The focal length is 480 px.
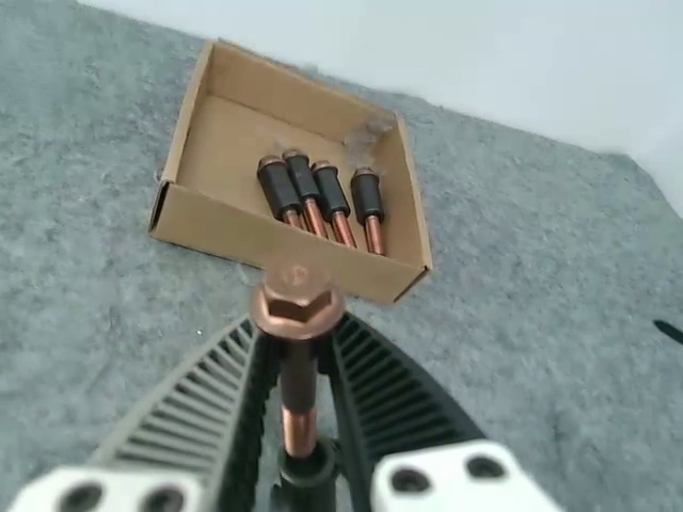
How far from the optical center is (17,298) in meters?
0.23

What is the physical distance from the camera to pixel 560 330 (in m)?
0.39

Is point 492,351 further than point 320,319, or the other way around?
point 492,351

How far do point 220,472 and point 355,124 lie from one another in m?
0.38

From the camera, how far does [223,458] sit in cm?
7.9

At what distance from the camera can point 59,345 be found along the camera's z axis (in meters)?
0.22

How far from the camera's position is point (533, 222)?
0.47 metres

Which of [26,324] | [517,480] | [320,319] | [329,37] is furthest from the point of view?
[329,37]

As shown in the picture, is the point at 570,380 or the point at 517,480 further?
the point at 570,380

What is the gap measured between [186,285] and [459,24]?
0.41 metres

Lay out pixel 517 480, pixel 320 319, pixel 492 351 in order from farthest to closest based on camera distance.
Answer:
pixel 492 351 → pixel 320 319 → pixel 517 480

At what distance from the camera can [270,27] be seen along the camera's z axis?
46.5 cm

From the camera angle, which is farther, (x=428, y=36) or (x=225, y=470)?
(x=428, y=36)

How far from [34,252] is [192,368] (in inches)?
7.58

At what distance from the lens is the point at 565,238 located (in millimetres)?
481

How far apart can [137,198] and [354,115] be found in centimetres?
20.3

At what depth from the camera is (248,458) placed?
90mm

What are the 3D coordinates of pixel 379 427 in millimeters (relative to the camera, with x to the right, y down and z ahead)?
(7, 30, 86)

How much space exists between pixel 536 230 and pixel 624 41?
288 millimetres

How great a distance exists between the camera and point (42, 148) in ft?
0.94

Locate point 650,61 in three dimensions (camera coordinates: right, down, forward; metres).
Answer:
(0.388, -0.248, 0.600)

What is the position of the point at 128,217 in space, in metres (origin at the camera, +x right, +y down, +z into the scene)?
(-0.121, -0.025, 0.278)

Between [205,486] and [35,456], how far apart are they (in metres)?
0.17
